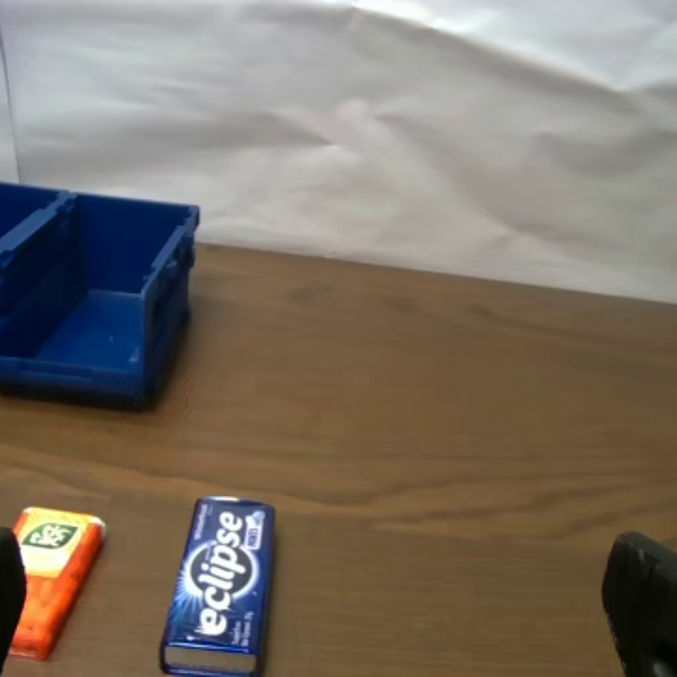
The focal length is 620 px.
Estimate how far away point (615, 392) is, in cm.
47.3
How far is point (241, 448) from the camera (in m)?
0.36
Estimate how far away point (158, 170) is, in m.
0.57
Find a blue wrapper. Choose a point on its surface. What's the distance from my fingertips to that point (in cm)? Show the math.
Where the fingertips would meet: at (319, 533), depth ~ 9.9 cm
Blue wrapper: at (211, 647), depth ~ 23.0 cm
Forward = object depth - fingertip depth = 23.0 - 9.9 = 13.1 cm
Right of the fingertips ~ -4.0 cm
Down from the fingertips ~ 8.3 cm
Total distance = sqrt(forward**2 + right**2 + down**2) = sqrt(13.1**2 + (-4.0)**2 + 8.3**2) = 16.0 cm
